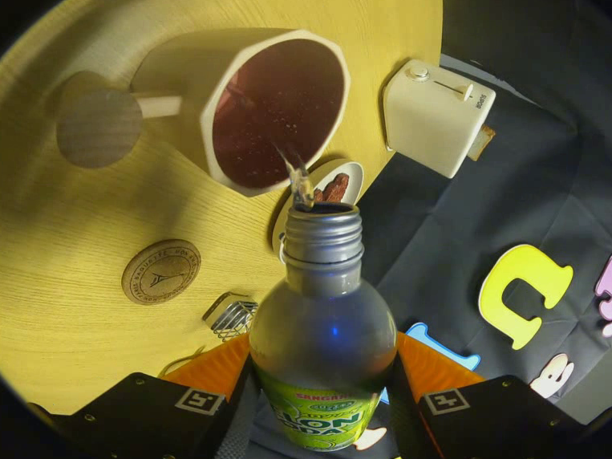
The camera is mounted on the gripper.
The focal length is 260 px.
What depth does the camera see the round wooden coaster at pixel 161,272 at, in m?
Approximately 0.229 meters.
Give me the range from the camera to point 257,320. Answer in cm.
It's about 10.4 centimeters away.
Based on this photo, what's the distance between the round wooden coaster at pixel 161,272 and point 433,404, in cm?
I'd say 25.0 centimeters.
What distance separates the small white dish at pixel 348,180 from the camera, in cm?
45.6 centimeters from the camera.
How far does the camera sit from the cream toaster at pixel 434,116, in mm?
I'd say 308 millimeters.
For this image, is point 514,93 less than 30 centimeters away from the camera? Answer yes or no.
No
